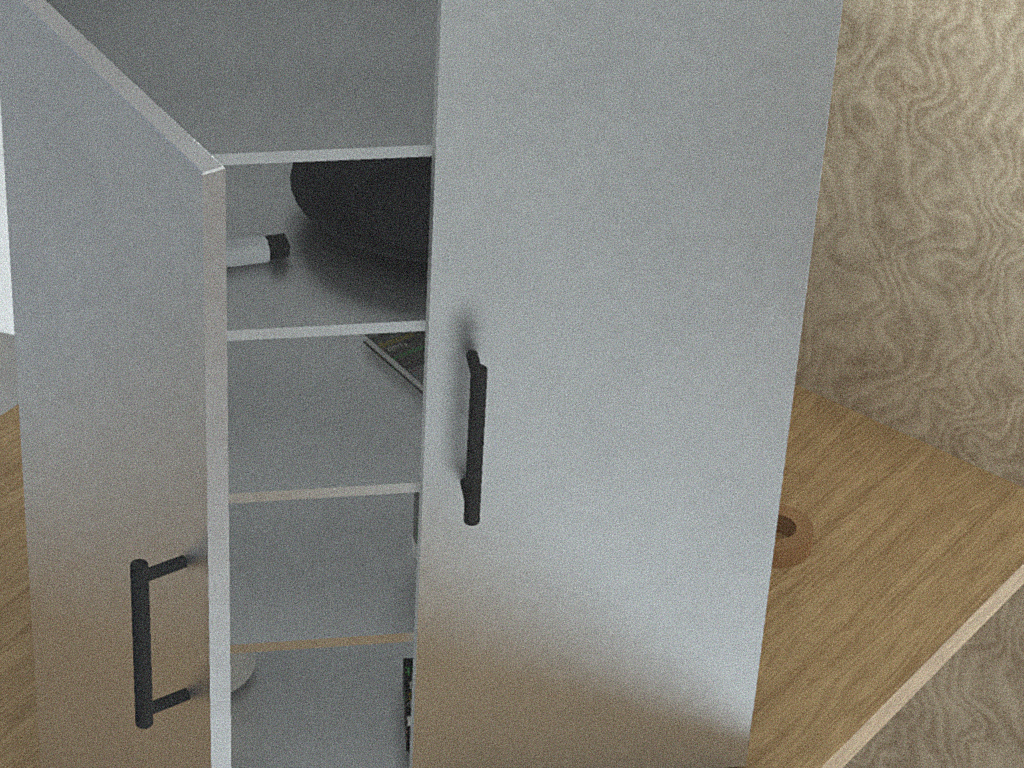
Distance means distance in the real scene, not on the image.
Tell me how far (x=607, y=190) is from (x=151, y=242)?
1.146 feet

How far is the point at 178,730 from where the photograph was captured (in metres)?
1.893

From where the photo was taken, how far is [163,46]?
198.3cm

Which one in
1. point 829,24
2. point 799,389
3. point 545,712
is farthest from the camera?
point 799,389

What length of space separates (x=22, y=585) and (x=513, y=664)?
0.449 metres

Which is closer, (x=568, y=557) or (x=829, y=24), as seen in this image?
(x=829, y=24)

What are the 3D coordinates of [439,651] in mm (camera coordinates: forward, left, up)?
(2132, 51, -188)

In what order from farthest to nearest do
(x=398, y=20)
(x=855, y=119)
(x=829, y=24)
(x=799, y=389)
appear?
1. (x=799, y=389)
2. (x=855, y=119)
3. (x=398, y=20)
4. (x=829, y=24)

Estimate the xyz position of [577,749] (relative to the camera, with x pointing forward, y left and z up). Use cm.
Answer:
(220.9, -4.8, -26.6)

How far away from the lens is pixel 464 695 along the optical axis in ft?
7.087

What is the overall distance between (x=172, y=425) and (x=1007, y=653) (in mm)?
1106

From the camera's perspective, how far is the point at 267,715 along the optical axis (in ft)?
7.409

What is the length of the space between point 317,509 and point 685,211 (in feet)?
1.457

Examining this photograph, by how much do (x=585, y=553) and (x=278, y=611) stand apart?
0.226 metres

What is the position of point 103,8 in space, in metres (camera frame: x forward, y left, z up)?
(2.020, 0.272, 0.250)

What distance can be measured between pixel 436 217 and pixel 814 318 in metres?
0.748

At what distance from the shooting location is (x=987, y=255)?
2451mm

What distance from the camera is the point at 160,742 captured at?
1.927 meters

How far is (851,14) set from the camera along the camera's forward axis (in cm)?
242.3

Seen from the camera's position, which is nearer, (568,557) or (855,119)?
(568,557)

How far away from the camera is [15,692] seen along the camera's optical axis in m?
2.278

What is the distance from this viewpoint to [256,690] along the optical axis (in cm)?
228.0
